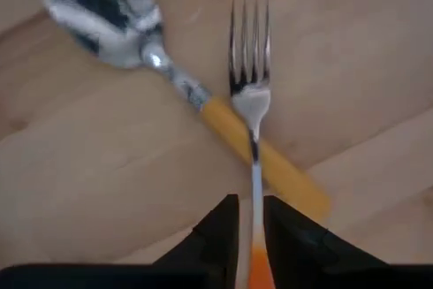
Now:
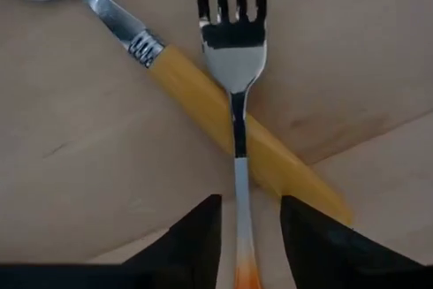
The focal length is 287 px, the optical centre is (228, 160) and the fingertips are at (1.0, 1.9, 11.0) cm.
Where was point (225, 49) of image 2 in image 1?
[244, 97]
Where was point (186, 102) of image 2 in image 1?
[224, 132]
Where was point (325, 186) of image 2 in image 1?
[314, 184]
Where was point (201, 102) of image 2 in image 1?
[233, 131]
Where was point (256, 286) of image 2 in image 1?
[265, 260]
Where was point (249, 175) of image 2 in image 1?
[262, 178]
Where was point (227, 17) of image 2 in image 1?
[245, 79]
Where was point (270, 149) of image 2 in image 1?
[276, 162]
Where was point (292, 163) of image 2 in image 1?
[290, 171]
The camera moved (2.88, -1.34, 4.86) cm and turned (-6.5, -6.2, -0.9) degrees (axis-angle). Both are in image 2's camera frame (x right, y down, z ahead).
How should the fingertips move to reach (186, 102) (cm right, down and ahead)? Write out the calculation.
In image 1: (224, 132)
Lens distortion: small
Corrected for the turn = (224, 132) rotated by (6.5, 6.2, 0.9) degrees = (256, 99)
Disparity in x = 256 - 186 = 70 px
Pixels from centre = 256 - 228 = 28 px
Depth = (focal length * move right - pixels from centre * move ahead) / disparity = (287 * 2.88 - 28 * 4.86) / 70 = (826.56 - 136.08) / 70 = 690.48 / 70 = 9.9 cm
Right of the camera = (x - centre x) * depth / focal length = (186 - 228) * 9.9 / 287 = -1.4 cm
Down from the camera = (y - centre y) * depth / focal length = (102 - 160) * 9.9 / 287 = -2.0 cm
Offset = (right, down, depth) - fingertips = (-1.4, -2.0, 9.9) - (1.0, 1.9, 11.0) = (-2.4, -3.9, -1.1) cm
Between the fingers? no
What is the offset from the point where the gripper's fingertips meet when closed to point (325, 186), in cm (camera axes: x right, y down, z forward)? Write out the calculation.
In image 1: (314, 184)
Lens distortion: small
Corrected for the turn = (314, 184) rotated by (6.5, 6.2, 0.9) degrees = (349, 153)
Disparity in y = 153 - 186 = -33 px
Pixels from centre = 153 - 160 = -7 px
Depth = (focal length * move down - pixels from centre * move ahead) / disparity = (287 * (-1.34) - (-7) * 4.86) / (-33) = (-384.58 - (-34.02)) / (-33) = -350.56 / (-33) = 10.6 cm
Right of the camera = (x - centre x) * depth / focal length = (325 - 228) * 10.6 / 287 = 3.6 cm
Down from the camera = (y - centre y) * depth / focal length = (186 - 160) * 10.6 / 287 = 1.0 cm
Offset = (right, down, depth) - fingertips = (3.6, 1.0, 10.6) - (1.0, 1.9, 11.0) = (2.6, -0.9, -0.4) cm
Between the fingers? maybe
